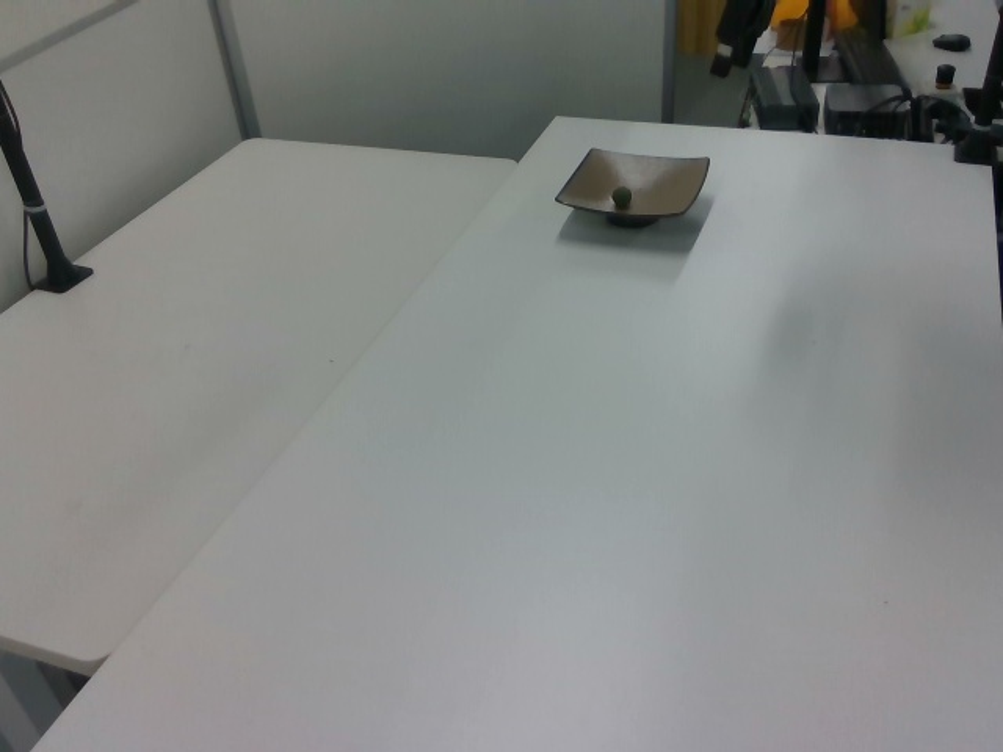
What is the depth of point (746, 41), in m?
1.204
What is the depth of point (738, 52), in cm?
121.4
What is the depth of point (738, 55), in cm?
121.5
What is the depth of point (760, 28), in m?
1.183
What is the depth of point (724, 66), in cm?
113.2
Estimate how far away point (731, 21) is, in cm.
112.2
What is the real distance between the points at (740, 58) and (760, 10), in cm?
10.1
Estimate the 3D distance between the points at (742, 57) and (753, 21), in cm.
10.0
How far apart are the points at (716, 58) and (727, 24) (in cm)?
4.0
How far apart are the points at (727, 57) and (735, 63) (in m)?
0.103
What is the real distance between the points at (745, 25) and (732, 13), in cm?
3.4
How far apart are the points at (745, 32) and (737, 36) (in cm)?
3.0
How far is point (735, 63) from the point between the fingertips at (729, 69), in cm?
4.3
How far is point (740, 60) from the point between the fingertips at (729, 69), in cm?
4.4
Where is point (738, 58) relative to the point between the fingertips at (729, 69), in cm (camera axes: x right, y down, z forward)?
1.9, -2.4, 3.1
